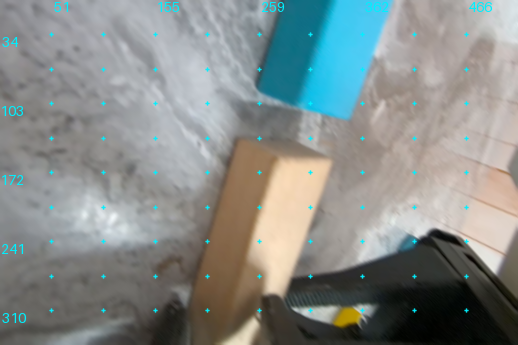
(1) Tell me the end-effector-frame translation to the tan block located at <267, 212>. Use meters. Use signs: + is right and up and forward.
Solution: (+0.011, +0.033, +0.002)
